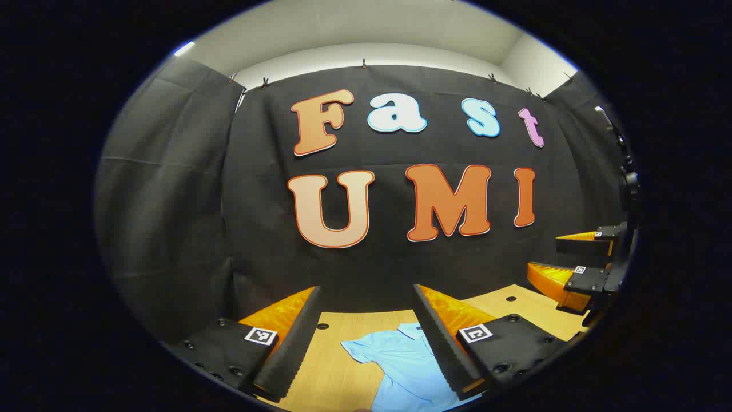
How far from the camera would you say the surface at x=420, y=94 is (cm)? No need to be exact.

69 centimeters.

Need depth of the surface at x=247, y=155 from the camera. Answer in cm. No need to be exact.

65 centimeters.

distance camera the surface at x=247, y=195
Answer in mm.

650 millimeters.

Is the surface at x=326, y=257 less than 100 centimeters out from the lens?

Yes.

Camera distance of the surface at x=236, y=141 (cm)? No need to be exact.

64 centimeters.

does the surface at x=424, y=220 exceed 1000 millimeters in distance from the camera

No.

